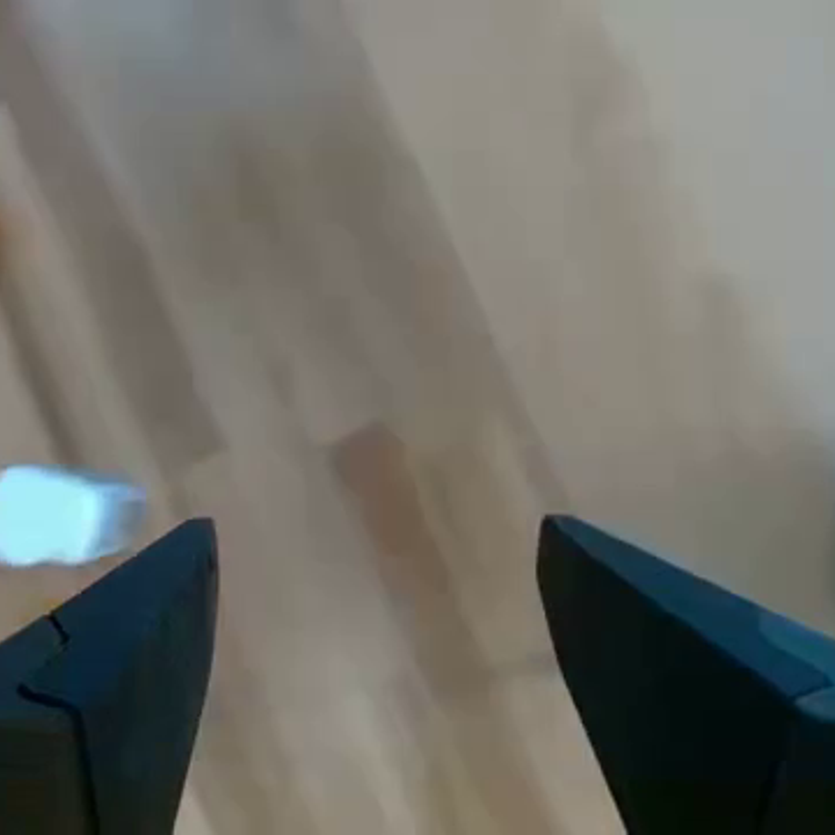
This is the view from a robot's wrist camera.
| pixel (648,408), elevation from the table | 15 cm |
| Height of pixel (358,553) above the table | 0 cm |
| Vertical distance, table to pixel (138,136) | 0 cm |
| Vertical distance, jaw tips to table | 28 cm |
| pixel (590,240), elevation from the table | 15 cm |
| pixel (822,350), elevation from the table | 16 cm |
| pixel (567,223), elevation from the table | 15 cm |
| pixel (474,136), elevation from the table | 15 cm |
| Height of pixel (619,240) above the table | 16 cm |
